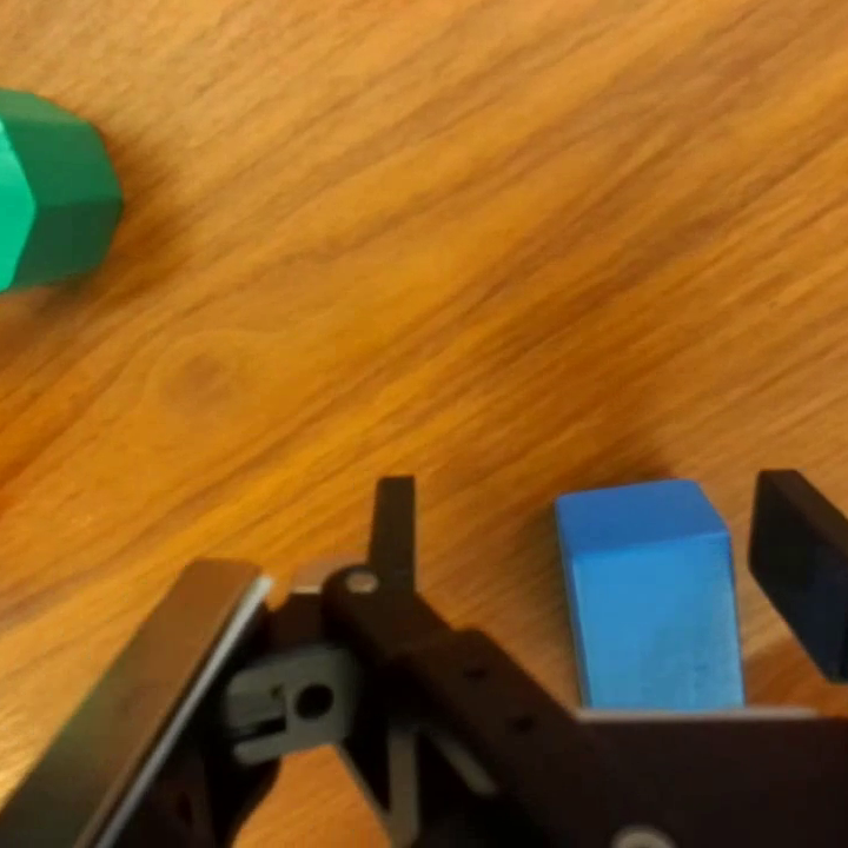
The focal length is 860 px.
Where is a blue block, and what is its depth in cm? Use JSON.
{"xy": [655, 618], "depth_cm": 15.8}
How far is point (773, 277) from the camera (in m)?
0.185
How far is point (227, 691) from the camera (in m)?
0.104
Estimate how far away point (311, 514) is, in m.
0.206
